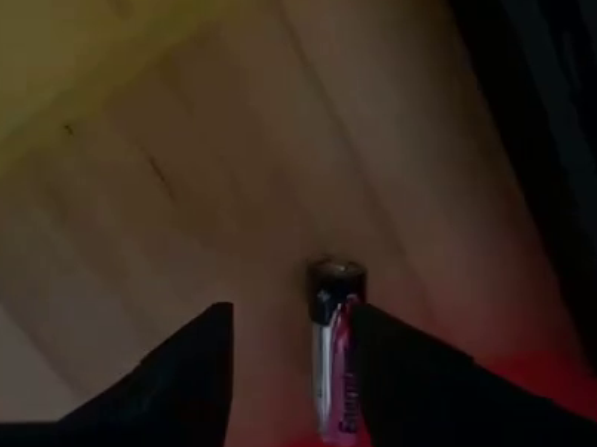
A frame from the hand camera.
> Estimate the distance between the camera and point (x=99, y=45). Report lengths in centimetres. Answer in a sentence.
The distance between the lens and point (x=99, y=45) is 10.7 cm.
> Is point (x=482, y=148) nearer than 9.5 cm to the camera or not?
No.
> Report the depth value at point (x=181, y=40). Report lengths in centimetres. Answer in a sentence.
Point (x=181, y=40) sits 10.9 cm from the camera.
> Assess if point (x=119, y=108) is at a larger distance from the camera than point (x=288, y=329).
No.
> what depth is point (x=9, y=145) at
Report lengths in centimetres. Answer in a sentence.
The image puts point (x=9, y=145) at a depth of 10.9 cm.
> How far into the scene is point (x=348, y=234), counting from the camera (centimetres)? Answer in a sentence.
From where the picture was taken, point (x=348, y=234) is about 12.7 cm away.
